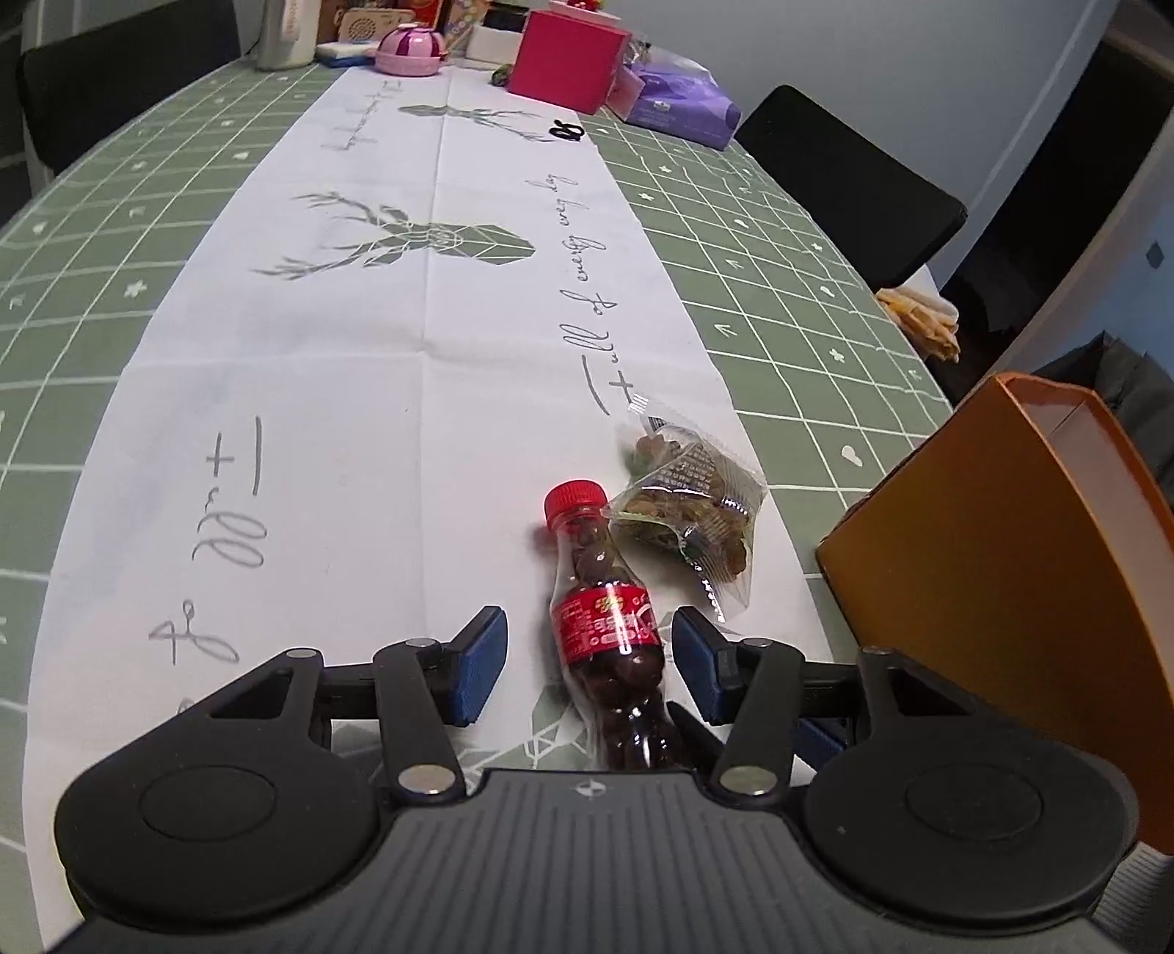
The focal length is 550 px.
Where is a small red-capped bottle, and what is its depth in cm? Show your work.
Location: (606, 624)
Opposite edges: (556, 640), (654, 616)
Size in the image = √((654 - 556)² + (640 - 616)²) = 101 px
True size ≈ 2.7 cm
Depth = focal length × true size / size in the image = 550 × 2.7 / 101 = 14.7 cm
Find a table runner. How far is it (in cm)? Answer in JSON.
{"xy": [367, 382], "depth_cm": 20.6}
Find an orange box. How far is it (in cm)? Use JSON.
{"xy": [1028, 588], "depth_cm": 13.6}
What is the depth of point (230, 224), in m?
0.243
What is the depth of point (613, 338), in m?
0.272
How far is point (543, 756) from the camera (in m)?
0.146
